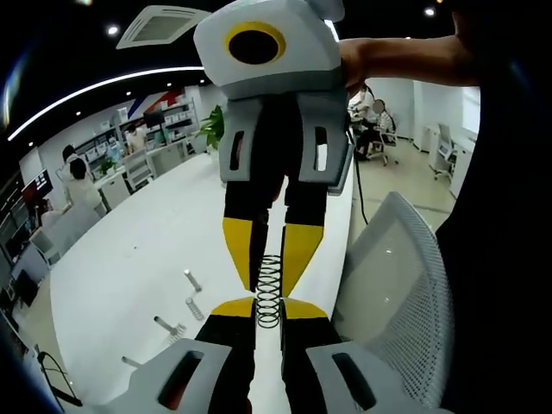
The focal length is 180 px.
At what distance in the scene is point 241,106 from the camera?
10.6 centimetres

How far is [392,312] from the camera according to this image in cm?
19.1

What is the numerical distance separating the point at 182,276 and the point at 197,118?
725.9cm

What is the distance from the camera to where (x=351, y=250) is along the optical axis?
13.84 inches

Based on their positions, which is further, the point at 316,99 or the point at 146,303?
the point at 146,303

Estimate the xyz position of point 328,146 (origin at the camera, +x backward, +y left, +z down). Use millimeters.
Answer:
(-90, -30, -37)

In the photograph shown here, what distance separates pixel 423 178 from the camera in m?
2.175

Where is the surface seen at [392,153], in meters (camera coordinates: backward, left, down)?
(-3.242, -2.706, -1.391)

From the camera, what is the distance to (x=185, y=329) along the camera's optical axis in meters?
0.255

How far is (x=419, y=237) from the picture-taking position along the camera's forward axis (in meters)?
0.180

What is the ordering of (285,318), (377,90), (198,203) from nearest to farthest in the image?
(285,318) → (198,203) → (377,90)

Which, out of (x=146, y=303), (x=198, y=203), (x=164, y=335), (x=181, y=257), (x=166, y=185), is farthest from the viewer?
(x=166, y=185)

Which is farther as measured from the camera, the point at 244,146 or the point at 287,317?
the point at 244,146

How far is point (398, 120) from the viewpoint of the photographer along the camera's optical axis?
3.764 metres

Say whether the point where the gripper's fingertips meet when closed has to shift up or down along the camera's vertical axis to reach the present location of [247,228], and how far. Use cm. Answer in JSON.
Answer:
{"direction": "up", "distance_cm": 5.1}

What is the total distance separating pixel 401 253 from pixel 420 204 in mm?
2204

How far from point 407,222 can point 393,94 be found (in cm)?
565.3

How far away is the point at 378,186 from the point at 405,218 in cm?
234.9

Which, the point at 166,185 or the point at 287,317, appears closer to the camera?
the point at 287,317

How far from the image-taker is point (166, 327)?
227mm

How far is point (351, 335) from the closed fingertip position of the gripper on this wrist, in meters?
0.203

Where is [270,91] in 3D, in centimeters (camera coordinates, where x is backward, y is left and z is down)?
(-9.7, 0.1, -7.9)

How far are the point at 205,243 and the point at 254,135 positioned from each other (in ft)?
1.308

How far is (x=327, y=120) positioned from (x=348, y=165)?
0.093ft

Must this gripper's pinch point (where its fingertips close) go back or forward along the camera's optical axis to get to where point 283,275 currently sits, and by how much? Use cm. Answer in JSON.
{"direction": "back", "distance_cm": 1.8}

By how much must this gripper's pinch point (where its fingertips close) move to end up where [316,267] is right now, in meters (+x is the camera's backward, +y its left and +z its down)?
(-0.226, -0.084, 0.045)

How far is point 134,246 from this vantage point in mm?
475
